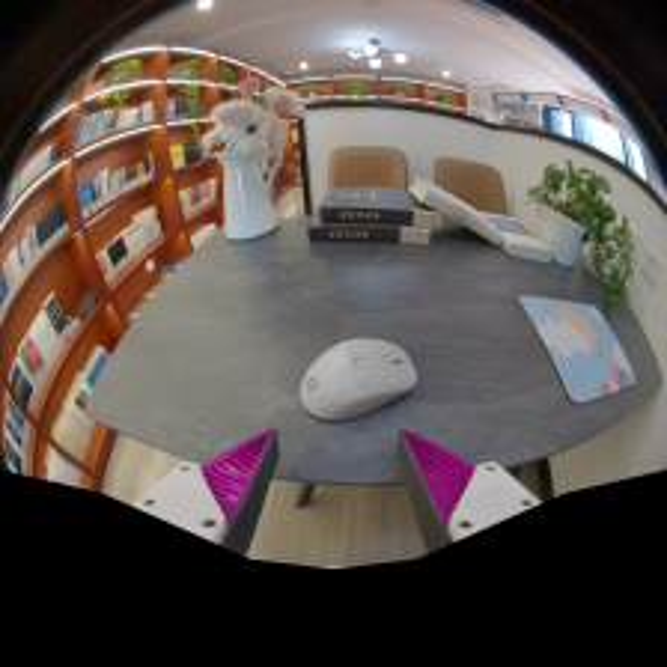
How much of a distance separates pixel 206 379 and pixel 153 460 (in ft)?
3.711

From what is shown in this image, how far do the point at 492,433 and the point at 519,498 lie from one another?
156 mm

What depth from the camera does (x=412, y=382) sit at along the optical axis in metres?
0.222

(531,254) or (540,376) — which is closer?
(540,376)

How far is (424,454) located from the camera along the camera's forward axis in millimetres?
123

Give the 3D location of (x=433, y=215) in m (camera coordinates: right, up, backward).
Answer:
(0.190, 0.224, -0.439)

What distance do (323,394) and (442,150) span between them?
153.3cm

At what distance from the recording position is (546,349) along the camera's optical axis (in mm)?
255

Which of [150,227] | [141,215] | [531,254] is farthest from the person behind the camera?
[150,227]

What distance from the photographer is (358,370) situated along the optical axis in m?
0.211

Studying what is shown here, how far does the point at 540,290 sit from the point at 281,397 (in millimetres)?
455

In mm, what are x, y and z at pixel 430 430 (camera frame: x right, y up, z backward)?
(84, -85, -205)

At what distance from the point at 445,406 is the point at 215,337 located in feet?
0.890

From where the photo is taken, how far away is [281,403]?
23.4 centimetres

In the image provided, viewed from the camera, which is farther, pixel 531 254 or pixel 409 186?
pixel 409 186

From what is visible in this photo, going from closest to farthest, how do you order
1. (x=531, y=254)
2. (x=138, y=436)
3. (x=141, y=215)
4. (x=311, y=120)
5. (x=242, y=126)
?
(x=138, y=436), (x=242, y=126), (x=531, y=254), (x=311, y=120), (x=141, y=215)

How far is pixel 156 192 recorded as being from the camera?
4.213 feet

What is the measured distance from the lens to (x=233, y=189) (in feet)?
1.502

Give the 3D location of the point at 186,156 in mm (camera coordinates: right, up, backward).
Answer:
(-1187, 1412, -1445)

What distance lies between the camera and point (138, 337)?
1.025 feet

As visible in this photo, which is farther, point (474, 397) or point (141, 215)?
point (141, 215)

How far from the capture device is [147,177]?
116.4 cm

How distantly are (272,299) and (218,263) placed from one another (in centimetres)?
18.8
